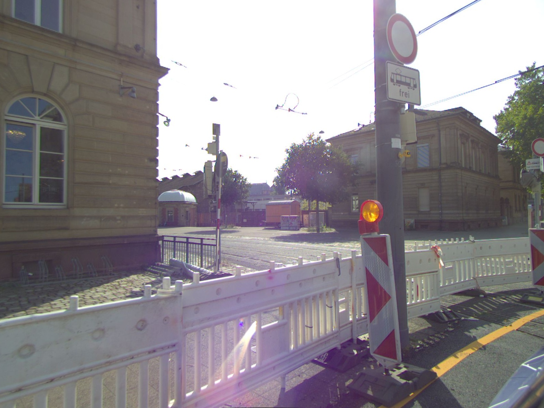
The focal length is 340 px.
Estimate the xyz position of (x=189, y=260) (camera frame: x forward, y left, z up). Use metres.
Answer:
(9.15, 2.26, -1.47)

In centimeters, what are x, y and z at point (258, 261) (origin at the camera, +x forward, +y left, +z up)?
(1274, 51, -208)

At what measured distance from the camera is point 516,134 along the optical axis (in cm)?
3758

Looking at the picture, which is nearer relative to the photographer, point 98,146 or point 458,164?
point 98,146

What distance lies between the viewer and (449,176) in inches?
1170

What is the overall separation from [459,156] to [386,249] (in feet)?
59.2

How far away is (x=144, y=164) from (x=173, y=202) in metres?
38.8

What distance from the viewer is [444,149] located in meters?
30.1

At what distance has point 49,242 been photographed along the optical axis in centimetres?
821

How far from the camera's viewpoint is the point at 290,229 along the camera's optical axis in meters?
35.2

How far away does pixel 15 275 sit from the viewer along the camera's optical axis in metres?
7.58

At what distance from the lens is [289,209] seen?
124 ft

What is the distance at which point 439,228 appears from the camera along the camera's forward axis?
1190 inches

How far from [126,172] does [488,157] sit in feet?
128

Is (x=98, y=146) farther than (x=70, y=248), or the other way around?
(x=98, y=146)

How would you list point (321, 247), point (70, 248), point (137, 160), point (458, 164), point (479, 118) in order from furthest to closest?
1. point (479, 118)
2. point (458, 164)
3. point (321, 247)
4. point (137, 160)
5. point (70, 248)

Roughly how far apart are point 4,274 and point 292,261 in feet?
27.8

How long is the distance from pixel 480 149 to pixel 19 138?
38220mm

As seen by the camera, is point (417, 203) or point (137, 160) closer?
point (137, 160)

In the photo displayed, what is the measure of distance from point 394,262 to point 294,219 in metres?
23.1

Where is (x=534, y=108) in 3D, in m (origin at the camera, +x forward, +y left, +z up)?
(33.25, -25.42, 8.84)

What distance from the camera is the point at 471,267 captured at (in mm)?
6688

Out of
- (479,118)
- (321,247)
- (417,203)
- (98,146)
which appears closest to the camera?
(98,146)
